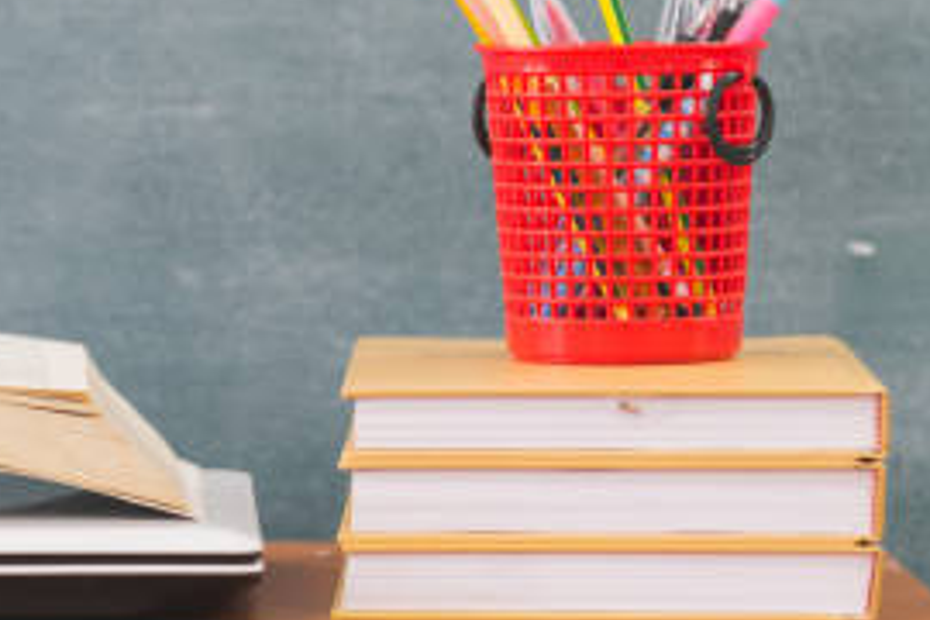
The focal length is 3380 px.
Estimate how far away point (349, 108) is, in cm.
132.9
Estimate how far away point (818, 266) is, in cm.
131.6
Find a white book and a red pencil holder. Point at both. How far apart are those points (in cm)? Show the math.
White book: pixel (618, 501), depth ~ 107.3 cm
Red pencil holder: pixel (625, 198), depth ~ 110.4 cm
Gap in the image plane ~ 9.5 cm
Depth gap = 110.4 - 107.3 = 3.1 cm
Straight-line distance = sqrt(gap in the image plane**2 + depth gap**2) = sqrt(9.5**2 + 3.1**2) = 10.0 cm
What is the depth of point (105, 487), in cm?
107.4
